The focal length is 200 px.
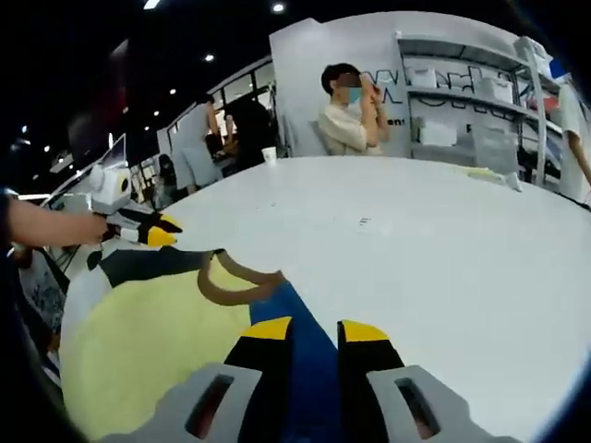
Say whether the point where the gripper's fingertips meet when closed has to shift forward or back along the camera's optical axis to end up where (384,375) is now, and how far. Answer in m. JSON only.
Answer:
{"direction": "back", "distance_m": 0.076}

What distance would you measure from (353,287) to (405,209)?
0.205 m

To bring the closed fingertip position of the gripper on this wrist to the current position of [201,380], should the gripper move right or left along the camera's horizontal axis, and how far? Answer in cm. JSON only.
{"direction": "left", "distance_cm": 4.8}

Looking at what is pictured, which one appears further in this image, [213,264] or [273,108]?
[273,108]

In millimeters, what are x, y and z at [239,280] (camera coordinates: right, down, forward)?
(-79, 58, 217)

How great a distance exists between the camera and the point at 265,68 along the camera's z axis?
2719mm

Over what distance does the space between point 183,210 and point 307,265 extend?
501mm

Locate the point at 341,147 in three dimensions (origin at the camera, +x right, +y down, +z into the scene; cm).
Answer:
(17.9, -43.3, 93.6)

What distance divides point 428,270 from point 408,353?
0.106 meters

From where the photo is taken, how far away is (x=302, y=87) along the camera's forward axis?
2.062m

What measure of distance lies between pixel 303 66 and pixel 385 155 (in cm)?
162.4

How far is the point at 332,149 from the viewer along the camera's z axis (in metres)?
0.968

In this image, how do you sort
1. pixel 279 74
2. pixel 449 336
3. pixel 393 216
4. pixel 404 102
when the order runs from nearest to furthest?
pixel 449 336, pixel 393 216, pixel 404 102, pixel 279 74

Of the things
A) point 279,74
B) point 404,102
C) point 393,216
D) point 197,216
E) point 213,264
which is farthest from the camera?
point 279,74

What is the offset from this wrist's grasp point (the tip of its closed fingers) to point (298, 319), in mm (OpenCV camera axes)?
(-18, 23, 32)

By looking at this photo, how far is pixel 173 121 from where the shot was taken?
3932 mm

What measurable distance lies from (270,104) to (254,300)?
107.47 inches

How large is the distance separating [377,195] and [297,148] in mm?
2361

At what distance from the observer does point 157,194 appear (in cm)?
255.5

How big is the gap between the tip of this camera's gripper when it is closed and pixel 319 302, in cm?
5.6

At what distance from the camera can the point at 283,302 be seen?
0.179 metres

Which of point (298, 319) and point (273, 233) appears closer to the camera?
point (298, 319)

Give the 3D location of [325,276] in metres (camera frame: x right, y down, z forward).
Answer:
(0.021, 0.051, 0.213)

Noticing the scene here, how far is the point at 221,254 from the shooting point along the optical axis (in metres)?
0.267

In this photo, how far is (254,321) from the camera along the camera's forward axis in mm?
164

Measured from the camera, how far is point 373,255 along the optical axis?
0.230m
